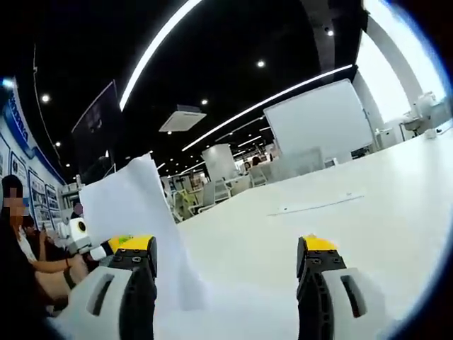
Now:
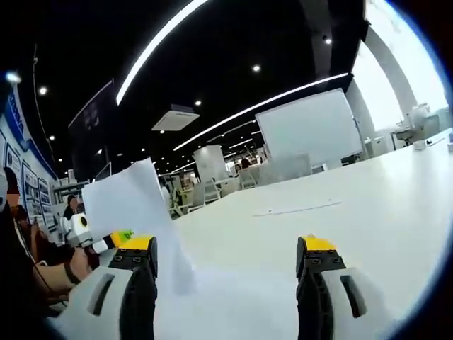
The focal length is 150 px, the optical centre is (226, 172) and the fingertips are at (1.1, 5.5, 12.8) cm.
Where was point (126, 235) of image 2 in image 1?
[125, 240]
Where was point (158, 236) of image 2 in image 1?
[157, 237]
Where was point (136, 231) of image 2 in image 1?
[136, 234]
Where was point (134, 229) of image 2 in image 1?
[133, 233]
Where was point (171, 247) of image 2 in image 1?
[174, 253]
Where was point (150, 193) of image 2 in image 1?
[151, 192]
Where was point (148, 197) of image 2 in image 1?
[150, 196]
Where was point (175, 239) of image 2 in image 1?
[180, 244]
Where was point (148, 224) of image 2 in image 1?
[149, 227]
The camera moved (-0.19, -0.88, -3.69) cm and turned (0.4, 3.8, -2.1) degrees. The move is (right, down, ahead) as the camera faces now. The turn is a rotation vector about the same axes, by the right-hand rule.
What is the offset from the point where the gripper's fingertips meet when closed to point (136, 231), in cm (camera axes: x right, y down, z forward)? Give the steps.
Match in image 1: (136, 234)
Lens distortion: significant, but it mostly cancels in the depth
Without the rotation = (136, 234) rotated by (-0.4, -3.8, 2.1) degrees = (119, 234)
Shift in x = 119 - 136 = -17 px
Pixels from centre = 119 - 226 = -107 px
Depth = (focal length * move right - pixels from centre * move ahead) / shift = (150 * (-0.19) - (-107) * (-3.69)) / (-17) = (-28.5 - 394.83) / (-17) = -423.33 / (-17) = 24.9 cm
Right of the camera: about -18.5 cm
Down from the camera: about 12.2 cm
From the fingertips = (right, down, depth) - fingertips = (-18.5, 12.2, 24.9) - (1.1, 5.5, 12.8) = (-19.6, 6.7, 12.1) cm
Between the fingers? no
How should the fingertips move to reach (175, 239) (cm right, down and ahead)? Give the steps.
Match in image 1: (180, 244)
Lens distortion: too large to triangulate
Estimated depth: about 25.7 cm
Right of the camera: about -9.9 cm
Down from the camera: about 13.0 cm
From the fingertips = (right, down, depth) - fingertips = (-9.9, 13.0, 25.7) - (1.1, 5.5, 12.8) = (-11.0, 7.5, 12.9) cm
Between the fingers? no
